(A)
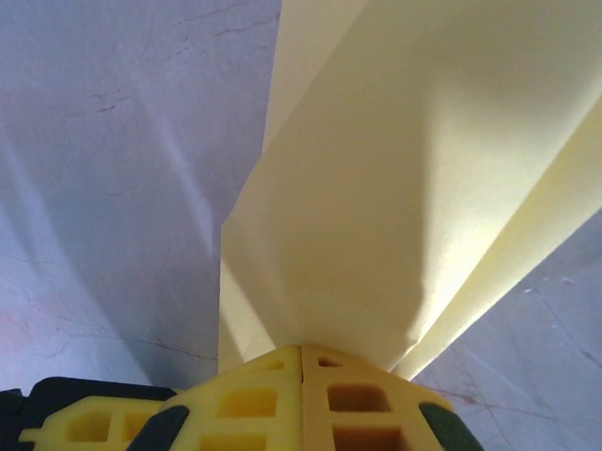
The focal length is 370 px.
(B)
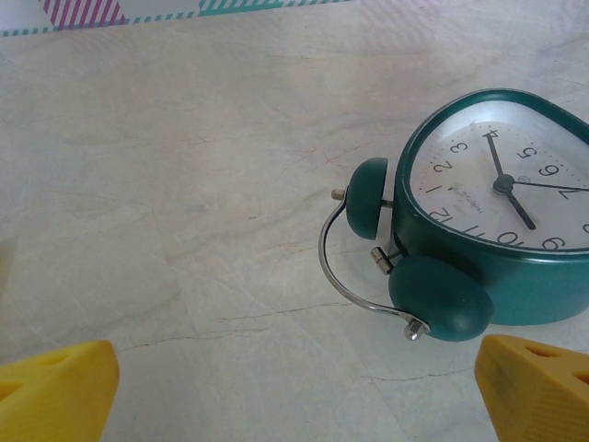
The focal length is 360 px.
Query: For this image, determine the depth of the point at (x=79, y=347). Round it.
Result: 0.09 meters
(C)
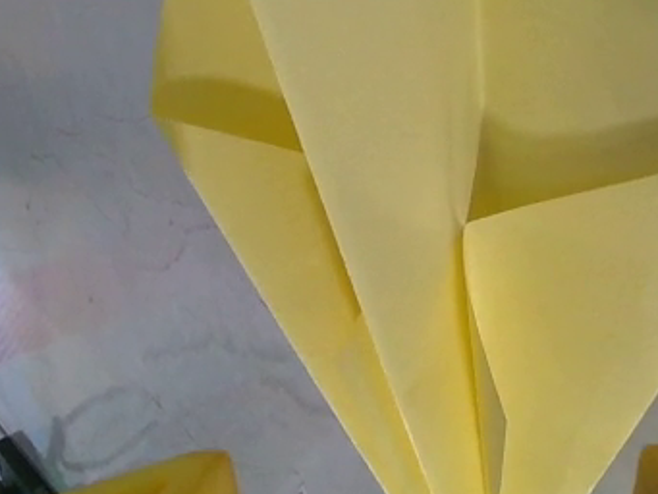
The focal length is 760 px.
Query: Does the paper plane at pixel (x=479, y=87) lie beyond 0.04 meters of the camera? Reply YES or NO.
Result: YES
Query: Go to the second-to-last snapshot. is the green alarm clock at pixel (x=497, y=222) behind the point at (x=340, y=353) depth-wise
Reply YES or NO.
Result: NO
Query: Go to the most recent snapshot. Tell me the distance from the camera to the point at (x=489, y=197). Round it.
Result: 0.11 meters
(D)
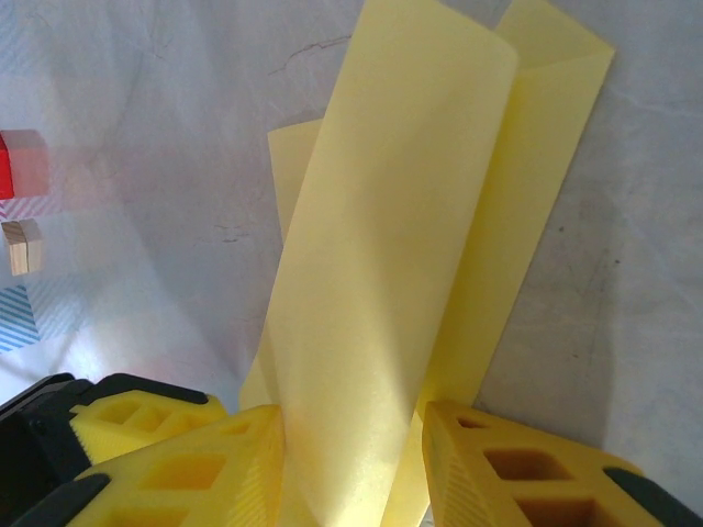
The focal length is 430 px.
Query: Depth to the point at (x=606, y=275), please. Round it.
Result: 0.06 meters
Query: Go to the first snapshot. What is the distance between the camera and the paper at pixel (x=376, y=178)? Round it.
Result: 0.07 meters
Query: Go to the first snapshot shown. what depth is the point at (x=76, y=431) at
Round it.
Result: 0.10 meters
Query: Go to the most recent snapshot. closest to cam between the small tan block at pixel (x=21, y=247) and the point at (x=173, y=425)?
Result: the point at (x=173, y=425)
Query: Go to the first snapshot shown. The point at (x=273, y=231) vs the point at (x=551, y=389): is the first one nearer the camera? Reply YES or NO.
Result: NO
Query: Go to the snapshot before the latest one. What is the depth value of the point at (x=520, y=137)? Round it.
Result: 0.10 meters
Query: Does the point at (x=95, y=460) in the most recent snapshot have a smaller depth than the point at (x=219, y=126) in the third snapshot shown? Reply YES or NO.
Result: NO
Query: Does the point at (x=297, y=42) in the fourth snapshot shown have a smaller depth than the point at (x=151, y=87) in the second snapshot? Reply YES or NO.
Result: YES
